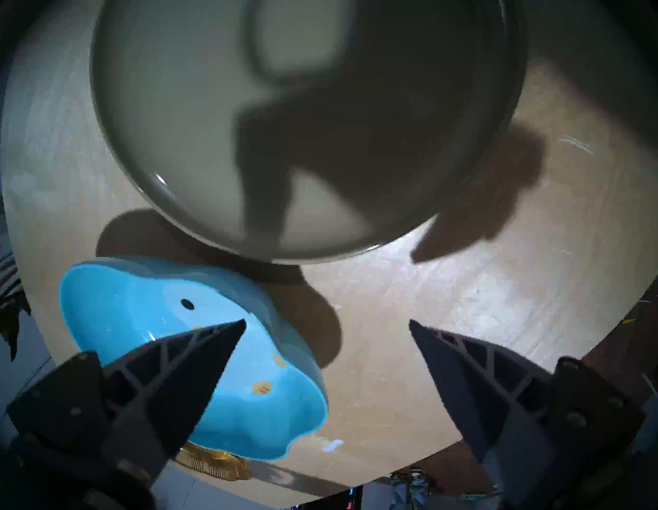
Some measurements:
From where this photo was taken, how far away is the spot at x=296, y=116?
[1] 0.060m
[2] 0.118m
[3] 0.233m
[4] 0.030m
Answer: 2
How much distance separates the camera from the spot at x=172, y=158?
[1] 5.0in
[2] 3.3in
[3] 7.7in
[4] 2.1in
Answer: 1
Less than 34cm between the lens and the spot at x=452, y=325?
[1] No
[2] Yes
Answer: 2
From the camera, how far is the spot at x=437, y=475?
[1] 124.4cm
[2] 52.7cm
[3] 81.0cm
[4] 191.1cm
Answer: 4
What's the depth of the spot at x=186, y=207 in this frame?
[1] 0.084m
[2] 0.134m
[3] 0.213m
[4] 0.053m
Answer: 2
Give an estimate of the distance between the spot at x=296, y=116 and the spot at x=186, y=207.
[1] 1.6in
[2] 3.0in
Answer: 2
